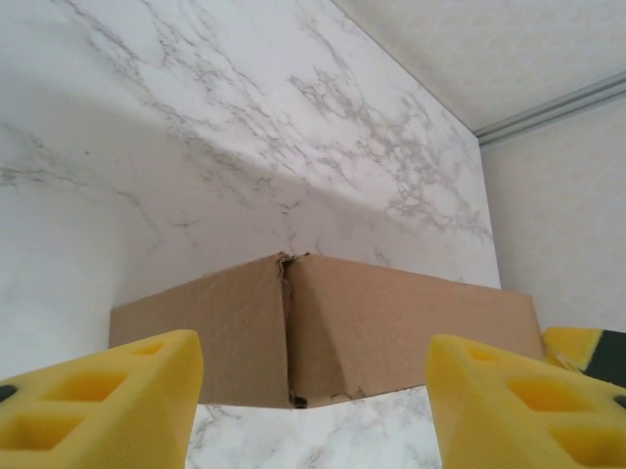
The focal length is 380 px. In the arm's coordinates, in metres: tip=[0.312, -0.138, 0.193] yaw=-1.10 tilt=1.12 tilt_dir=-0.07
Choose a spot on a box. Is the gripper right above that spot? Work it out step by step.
Box: pixel (307, 331)
Going straight down, the gripper lands at: (81, 361)
Gap right in the image: about 0.026 m
Gap up in the image: about 0.009 m
Image right, in the arm's axes = (cos(yaw), sin(yaw)) = (cos(-1.10), sin(-1.10)) = (0.454, -0.891)
Image up, in the arm's axes = (-sin(yaw), cos(yaw)) = (0.891, 0.454)
Move = gap right * image right + gap up * image up = 0.026 * (0.454, -0.891) + 0.009 * (0.891, 0.454) = (0.020, -0.019) m
Target = tip + move = (0.312, -0.138) + (0.020, -0.019) = (0.332, -0.157) m
Distance to move = sqrt(0.020^2 + (-0.019)^2) = 0.028 m
Lined up (within 0.02 m)? 0.028 >= 0.02, so no
